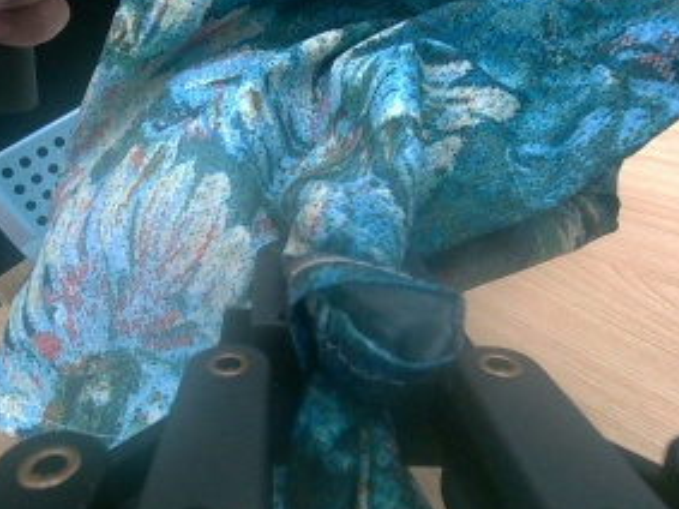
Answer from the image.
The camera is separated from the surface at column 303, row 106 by twelve centimetres.
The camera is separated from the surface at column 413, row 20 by eleven centimetres.
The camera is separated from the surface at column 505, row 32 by ten centimetres.
